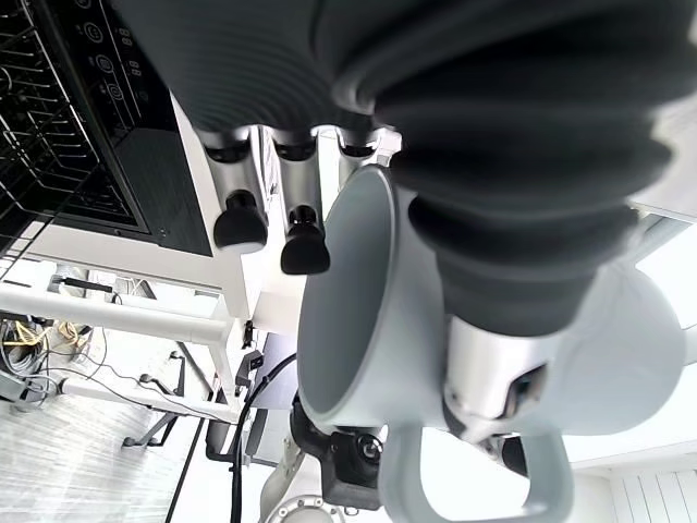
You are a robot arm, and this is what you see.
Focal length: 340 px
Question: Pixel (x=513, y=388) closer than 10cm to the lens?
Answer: yes

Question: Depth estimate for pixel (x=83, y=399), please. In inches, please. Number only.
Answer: 53.2

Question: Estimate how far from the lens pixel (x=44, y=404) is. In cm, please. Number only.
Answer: 114.7

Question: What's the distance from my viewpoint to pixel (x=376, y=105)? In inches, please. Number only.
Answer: 2.5

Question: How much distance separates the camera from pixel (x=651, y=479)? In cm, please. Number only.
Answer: 159.1

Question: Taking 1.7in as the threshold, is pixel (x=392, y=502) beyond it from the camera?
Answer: yes

